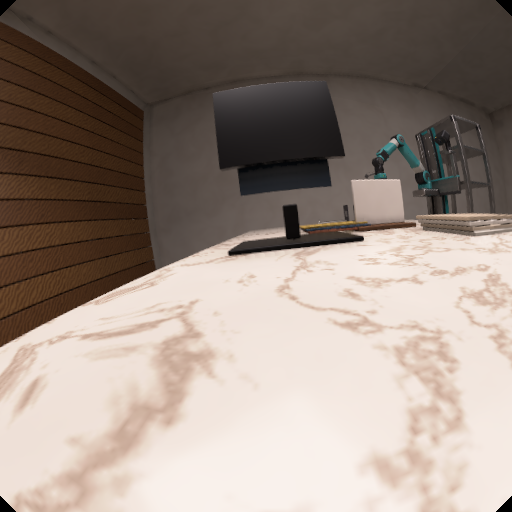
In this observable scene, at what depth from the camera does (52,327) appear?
151mm

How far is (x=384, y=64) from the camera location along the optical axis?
1.97m

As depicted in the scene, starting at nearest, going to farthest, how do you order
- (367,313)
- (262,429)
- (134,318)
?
(262,429)
(367,313)
(134,318)

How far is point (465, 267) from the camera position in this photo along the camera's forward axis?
174 millimetres

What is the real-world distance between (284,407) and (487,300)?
7.15 inches

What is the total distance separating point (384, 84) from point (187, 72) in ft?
11.16

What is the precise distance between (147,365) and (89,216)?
7.787ft

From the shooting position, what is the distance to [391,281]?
19.2 centimetres

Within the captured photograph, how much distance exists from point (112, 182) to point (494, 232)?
3.13m

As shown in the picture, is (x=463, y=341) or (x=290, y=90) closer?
(x=463, y=341)

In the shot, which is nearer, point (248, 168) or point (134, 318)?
point (134, 318)

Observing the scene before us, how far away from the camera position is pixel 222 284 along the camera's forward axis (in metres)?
0.28

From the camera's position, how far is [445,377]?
2.24 inches

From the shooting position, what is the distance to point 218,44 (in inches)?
68.82

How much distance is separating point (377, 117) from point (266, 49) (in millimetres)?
2073

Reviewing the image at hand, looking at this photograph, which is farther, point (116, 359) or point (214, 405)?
point (116, 359)

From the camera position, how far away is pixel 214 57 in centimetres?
201.0

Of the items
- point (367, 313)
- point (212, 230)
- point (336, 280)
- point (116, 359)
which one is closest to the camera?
point (116, 359)

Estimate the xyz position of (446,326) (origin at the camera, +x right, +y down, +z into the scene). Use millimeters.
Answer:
(123, 45, 91)

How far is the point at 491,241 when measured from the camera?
0.26m

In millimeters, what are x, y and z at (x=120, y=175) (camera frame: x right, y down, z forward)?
(-1762, -1047, 2217)

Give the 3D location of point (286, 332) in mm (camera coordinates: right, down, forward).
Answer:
(21, 52, 135)

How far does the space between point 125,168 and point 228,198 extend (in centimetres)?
158.0
